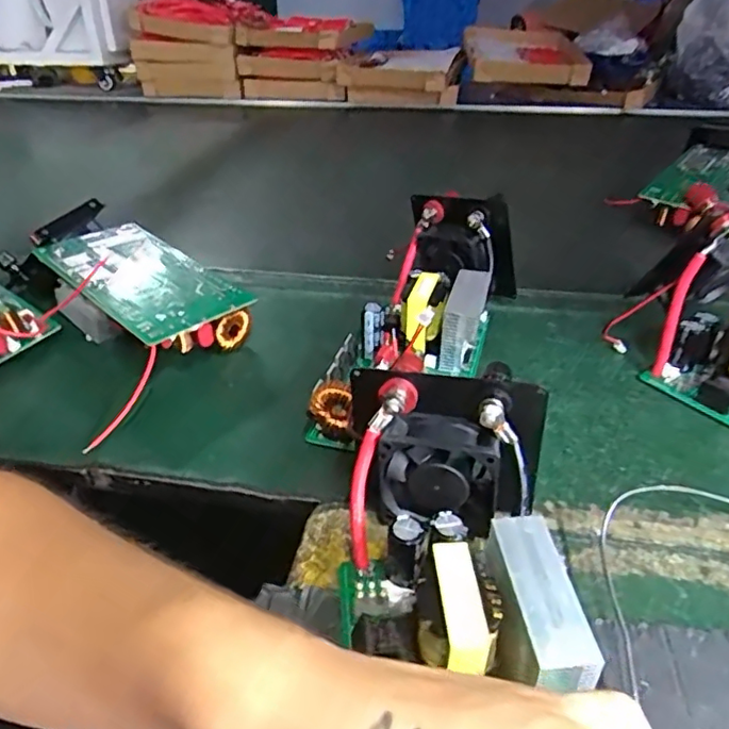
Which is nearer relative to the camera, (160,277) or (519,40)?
(160,277)

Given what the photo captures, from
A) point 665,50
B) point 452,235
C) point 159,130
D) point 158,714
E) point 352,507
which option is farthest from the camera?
point 159,130

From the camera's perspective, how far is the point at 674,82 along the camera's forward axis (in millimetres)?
1099

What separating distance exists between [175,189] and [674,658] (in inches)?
59.79

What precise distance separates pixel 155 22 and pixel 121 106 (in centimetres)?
22.7

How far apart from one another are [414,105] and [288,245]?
0.45 meters

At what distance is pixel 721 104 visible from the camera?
105.8 cm

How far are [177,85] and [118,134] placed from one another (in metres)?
0.25

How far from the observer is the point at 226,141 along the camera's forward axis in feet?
4.63

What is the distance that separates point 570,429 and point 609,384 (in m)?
0.07

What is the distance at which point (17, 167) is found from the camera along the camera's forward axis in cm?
160.9

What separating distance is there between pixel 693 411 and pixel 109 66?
4.838 ft

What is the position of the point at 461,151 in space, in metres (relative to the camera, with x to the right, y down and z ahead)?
(0.195, -0.428, 1.223)

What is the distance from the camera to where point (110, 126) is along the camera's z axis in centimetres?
150.3

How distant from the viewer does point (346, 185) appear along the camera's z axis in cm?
132.3

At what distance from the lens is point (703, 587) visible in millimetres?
301

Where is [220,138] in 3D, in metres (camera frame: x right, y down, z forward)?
(-0.333, -0.523, 1.406)

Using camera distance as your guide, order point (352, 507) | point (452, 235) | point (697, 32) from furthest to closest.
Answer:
1. point (697, 32)
2. point (452, 235)
3. point (352, 507)

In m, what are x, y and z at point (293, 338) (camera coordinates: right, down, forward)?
(-0.060, -0.021, 0.507)

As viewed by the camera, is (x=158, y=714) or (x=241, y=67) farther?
(x=241, y=67)

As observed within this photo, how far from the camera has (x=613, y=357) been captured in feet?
1.55

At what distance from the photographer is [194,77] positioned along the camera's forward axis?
4.396 feet
